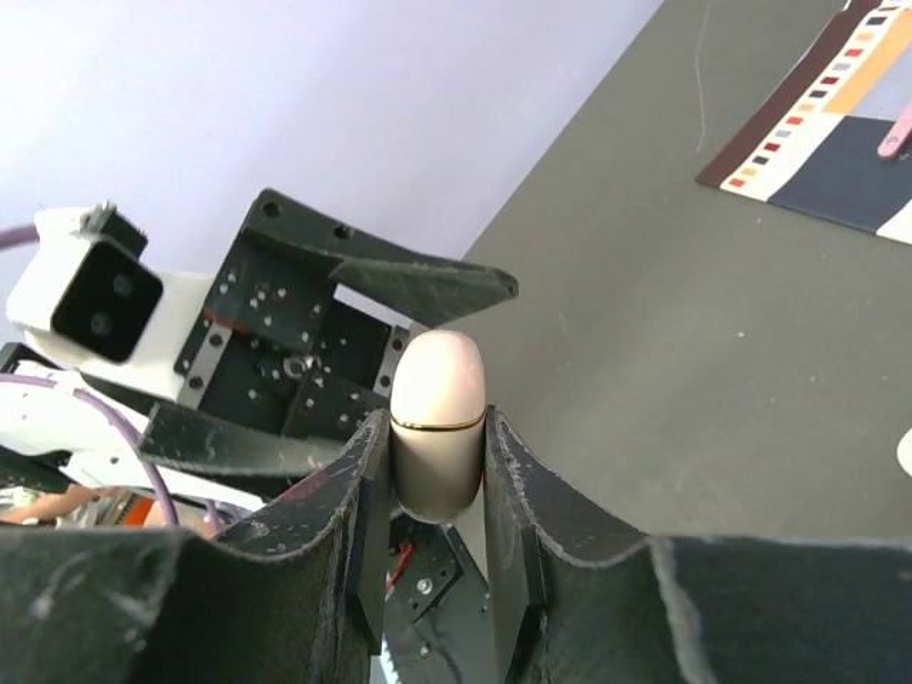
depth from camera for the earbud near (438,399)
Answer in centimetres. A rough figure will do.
It's 12 cm away.
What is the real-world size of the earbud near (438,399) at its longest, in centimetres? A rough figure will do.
Best guess, 5 cm.
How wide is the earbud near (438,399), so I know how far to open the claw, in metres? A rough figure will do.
Something like 0.02 m.
